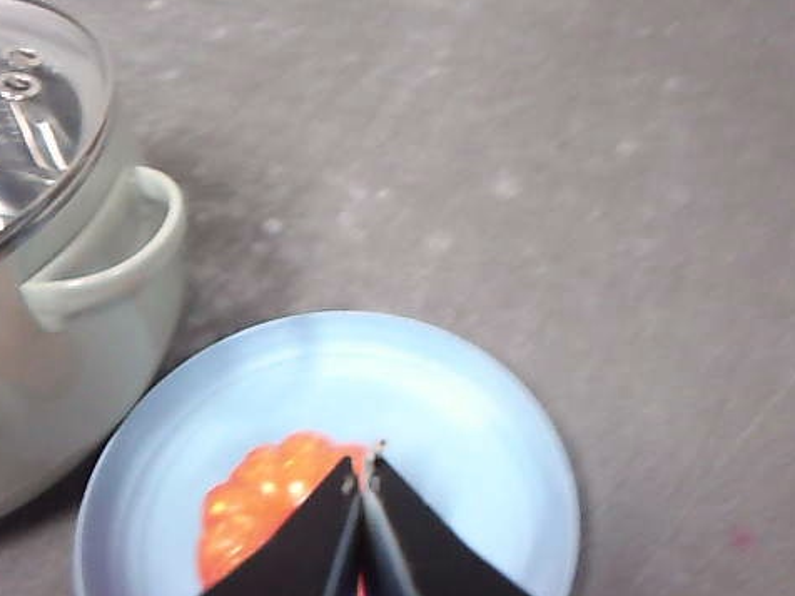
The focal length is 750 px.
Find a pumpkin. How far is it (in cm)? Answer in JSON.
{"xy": [258, 500], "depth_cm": 27.2}
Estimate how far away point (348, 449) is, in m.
0.288
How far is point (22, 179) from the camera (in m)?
0.398
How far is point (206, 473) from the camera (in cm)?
34.1
